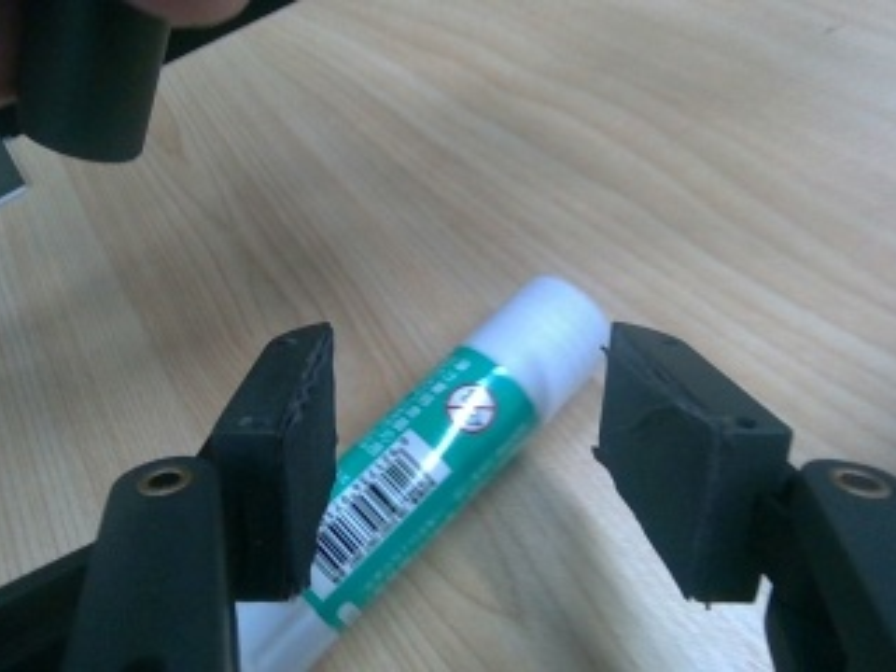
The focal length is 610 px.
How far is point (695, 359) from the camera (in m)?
0.085
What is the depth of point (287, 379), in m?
0.082
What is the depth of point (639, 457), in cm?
8.7
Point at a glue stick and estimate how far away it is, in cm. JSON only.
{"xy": [427, 457], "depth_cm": 11.5}
